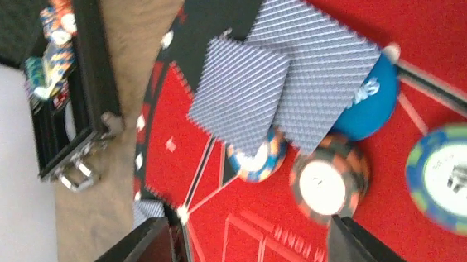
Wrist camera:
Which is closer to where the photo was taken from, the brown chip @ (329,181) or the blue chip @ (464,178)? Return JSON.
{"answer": "blue chip"}
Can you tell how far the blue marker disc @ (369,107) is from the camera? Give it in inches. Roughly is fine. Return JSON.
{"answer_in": 6}
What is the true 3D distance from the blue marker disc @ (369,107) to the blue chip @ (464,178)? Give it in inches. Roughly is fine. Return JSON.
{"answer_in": 2}
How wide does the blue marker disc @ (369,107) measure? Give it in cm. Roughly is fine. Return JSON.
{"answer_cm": 2}
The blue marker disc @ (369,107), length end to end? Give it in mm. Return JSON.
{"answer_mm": 38}
